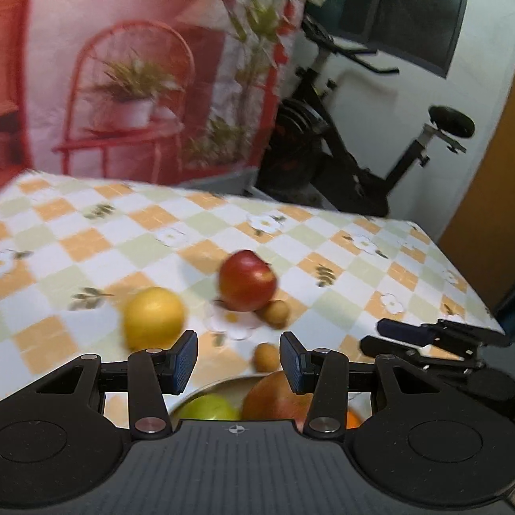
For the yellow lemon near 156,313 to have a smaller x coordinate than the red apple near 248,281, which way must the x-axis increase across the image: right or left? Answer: right
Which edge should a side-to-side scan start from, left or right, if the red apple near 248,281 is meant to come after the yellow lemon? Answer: left
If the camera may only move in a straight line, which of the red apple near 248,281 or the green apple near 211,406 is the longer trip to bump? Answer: the red apple
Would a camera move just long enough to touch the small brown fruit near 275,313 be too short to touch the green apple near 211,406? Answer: no
